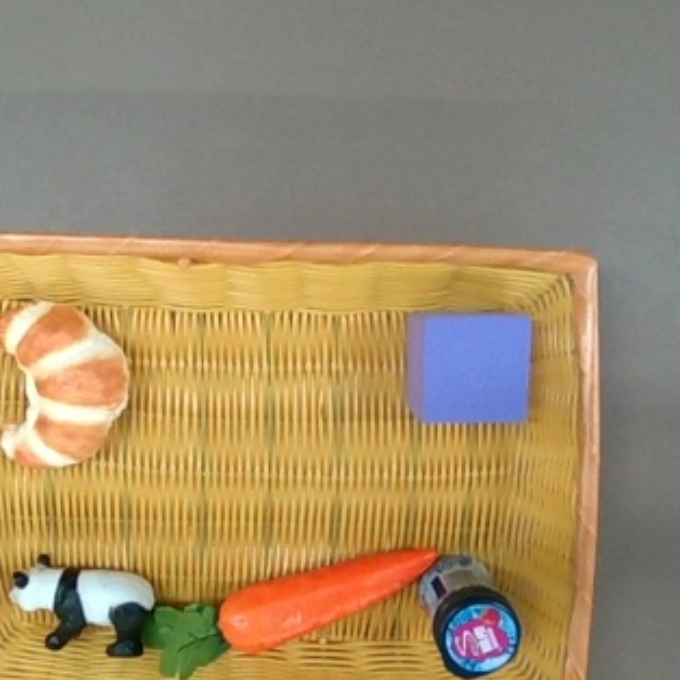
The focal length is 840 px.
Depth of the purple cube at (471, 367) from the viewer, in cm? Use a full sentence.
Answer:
The distance from the camera to the purple cube at (471, 367) is 47.1 cm.
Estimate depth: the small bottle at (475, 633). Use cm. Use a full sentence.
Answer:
From where the picture was taken, the small bottle at (475, 633) is about 47.0 cm away.
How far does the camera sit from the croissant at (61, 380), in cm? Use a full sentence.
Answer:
The z-distance from the camera to the croissant at (61, 380) is 48.2 cm.
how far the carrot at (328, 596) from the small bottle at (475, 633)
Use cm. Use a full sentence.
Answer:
The carrot at (328, 596) and the small bottle at (475, 633) are 9.9 cm apart.
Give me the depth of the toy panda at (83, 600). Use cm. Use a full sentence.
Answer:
The toy panda at (83, 600) appears at a camera distance of 51.9 cm.
